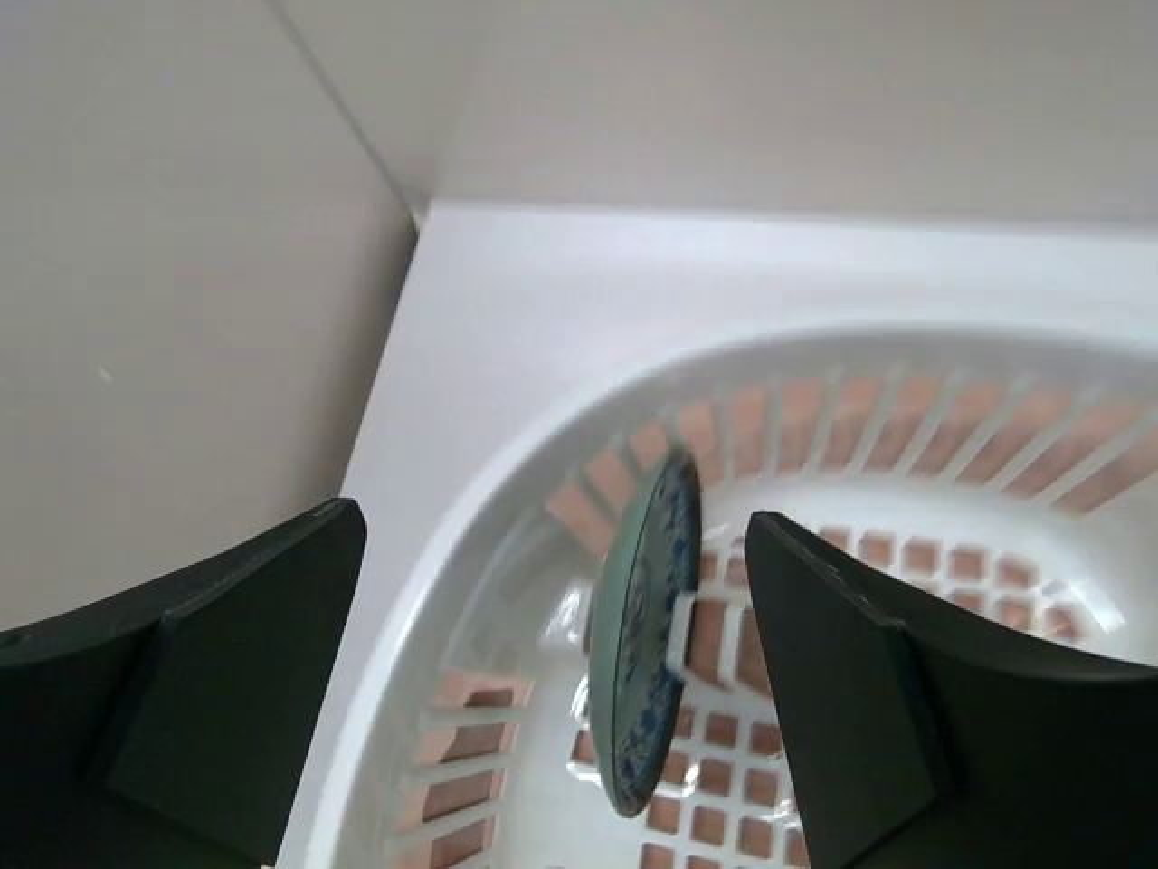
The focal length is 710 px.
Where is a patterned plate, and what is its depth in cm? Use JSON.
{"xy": [625, 601], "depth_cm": 23.7}
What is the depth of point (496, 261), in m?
0.489
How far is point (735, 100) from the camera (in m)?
0.371
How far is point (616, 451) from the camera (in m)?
0.286
